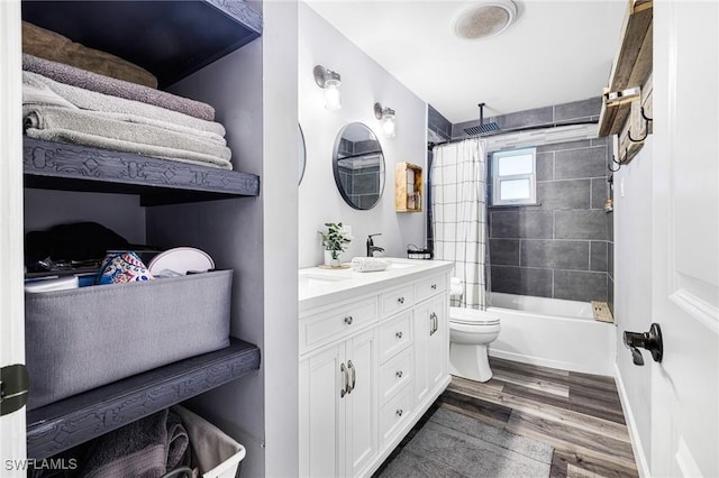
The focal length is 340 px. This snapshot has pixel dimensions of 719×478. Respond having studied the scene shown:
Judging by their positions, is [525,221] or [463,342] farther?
[525,221]

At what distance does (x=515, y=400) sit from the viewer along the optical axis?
232 centimetres

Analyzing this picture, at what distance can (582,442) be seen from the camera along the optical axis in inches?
73.5

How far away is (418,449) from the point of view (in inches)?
70.3

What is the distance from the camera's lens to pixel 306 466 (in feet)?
3.79

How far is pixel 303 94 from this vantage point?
1.96 meters

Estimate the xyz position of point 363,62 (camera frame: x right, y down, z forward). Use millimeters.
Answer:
(29, -1291, 2459)

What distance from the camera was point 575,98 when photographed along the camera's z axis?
10.9ft

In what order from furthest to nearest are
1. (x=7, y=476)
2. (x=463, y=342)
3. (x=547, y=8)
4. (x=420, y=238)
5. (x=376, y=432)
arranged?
(x=420, y=238) → (x=463, y=342) → (x=547, y=8) → (x=376, y=432) → (x=7, y=476)

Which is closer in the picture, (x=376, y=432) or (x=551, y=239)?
(x=376, y=432)

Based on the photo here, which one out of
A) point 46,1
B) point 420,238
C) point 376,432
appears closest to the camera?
point 46,1

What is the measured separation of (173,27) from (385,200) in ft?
6.99

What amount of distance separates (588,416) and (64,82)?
112 inches

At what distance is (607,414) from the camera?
215 centimetres

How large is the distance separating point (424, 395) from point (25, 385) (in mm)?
1935

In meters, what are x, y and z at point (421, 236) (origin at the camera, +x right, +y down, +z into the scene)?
(0.63, -0.03, 3.39)

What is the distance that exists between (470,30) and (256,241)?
216cm

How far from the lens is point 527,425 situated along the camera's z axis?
6.61 feet

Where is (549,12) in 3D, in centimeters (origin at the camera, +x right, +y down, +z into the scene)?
(114, -136, 202)

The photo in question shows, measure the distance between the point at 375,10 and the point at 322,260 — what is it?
154 cm

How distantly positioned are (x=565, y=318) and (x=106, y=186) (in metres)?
3.23

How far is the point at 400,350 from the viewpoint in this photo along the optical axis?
172 cm

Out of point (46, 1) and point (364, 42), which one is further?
point (364, 42)
